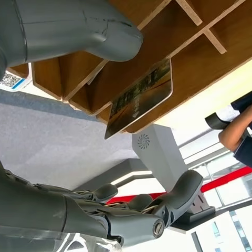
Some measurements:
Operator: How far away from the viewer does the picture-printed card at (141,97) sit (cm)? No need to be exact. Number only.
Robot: 13
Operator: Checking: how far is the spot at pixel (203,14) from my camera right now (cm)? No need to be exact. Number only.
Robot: 12
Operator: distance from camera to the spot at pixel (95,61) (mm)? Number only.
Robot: 143
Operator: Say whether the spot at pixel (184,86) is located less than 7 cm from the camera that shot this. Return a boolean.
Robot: false
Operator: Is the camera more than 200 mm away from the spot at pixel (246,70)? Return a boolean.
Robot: true
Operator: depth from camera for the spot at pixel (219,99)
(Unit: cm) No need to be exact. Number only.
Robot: 50
